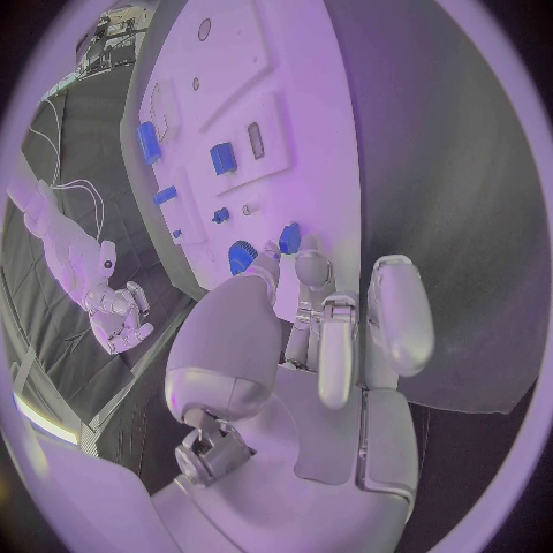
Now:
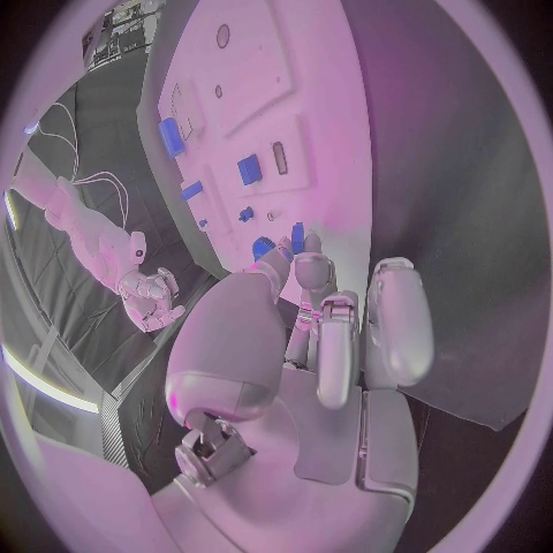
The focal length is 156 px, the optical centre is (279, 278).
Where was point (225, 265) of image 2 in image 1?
[201, 283]
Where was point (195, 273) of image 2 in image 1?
[174, 299]
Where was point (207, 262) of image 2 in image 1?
[184, 281]
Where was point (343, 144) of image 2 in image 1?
[324, 115]
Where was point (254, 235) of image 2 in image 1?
[229, 240]
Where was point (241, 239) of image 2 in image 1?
[216, 247]
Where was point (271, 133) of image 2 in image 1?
[246, 115]
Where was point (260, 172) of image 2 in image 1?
[235, 161]
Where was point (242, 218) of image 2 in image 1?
[216, 219]
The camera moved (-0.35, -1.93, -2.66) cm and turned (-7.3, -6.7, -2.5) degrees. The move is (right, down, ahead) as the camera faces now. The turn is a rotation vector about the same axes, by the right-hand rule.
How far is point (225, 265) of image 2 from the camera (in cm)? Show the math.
Match in image 1: (201, 283)
Lens distortion: small
Corrected for the turn = (201, 283) rotated by (7.3, 6.7, 2.5) degrees = (223, 260)
Disparity in y = 260 − 265 = -5 px, too small to triangulate
Estimated depth ≈ 42.7 cm
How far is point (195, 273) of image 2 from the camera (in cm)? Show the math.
Match in image 1: (174, 299)
Lens distortion: too large to triangulate
Estimated depth ≈ 126.5 cm
